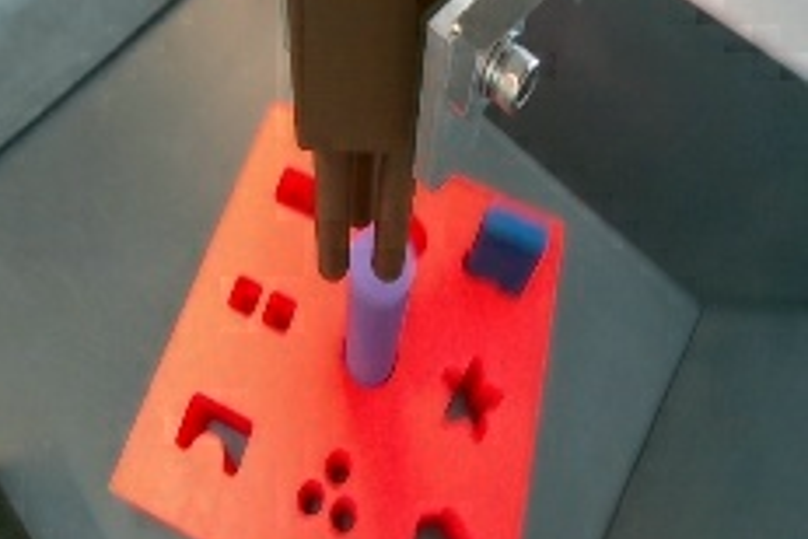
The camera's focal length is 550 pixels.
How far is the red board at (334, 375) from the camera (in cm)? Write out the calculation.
True size ≈ 22.7 cm
Opposite edges: (185, 313), (530, 457)
Size in pixels = √((530 − 185)² + (457 − 313)²) = 374 px
Distance = focal length × true size / size in pixels = 550 × 22.7 / 374 = 33.4 cm
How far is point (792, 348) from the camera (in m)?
0.358
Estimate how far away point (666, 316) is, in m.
0.418
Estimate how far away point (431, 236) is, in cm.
38.5
